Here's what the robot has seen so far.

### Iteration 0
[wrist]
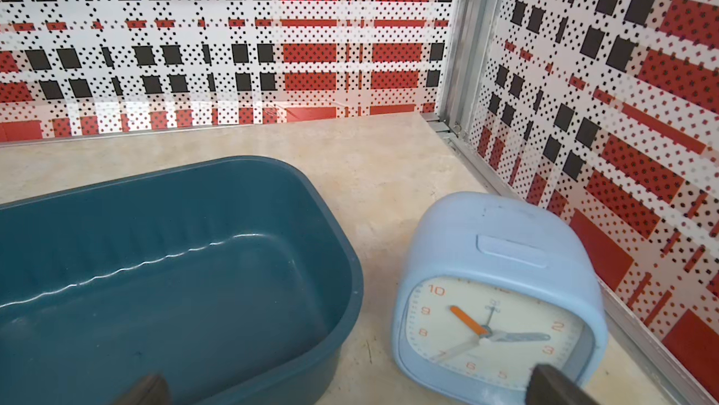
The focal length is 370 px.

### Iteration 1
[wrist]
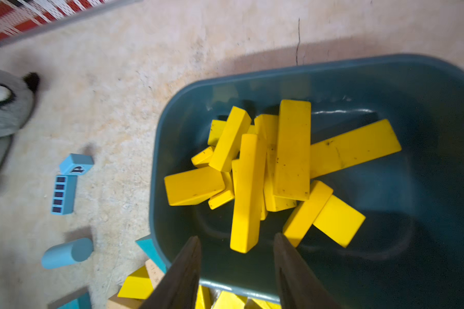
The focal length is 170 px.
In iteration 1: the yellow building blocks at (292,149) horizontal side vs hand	right
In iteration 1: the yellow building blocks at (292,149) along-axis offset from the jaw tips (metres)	0.084
